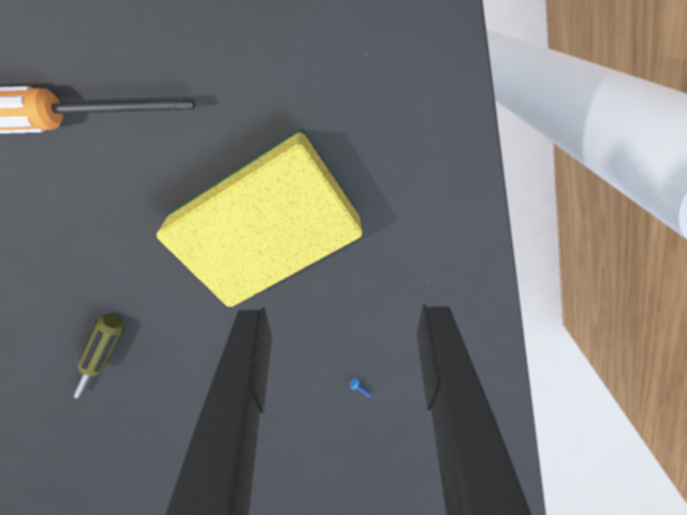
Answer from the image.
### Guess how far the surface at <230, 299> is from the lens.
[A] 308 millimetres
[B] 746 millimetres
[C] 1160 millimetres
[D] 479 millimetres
A

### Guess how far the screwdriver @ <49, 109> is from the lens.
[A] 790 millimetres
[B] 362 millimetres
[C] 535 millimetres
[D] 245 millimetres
D

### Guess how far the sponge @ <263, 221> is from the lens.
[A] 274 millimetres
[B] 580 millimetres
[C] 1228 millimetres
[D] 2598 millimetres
A

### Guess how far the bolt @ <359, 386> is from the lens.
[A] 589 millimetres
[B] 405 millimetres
B

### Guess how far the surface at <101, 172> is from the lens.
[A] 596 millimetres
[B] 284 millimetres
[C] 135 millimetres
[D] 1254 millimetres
B

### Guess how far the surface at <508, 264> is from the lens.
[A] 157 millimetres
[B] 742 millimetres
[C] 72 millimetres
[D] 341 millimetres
D

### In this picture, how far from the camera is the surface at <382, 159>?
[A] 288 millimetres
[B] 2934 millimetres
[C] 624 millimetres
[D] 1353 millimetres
A

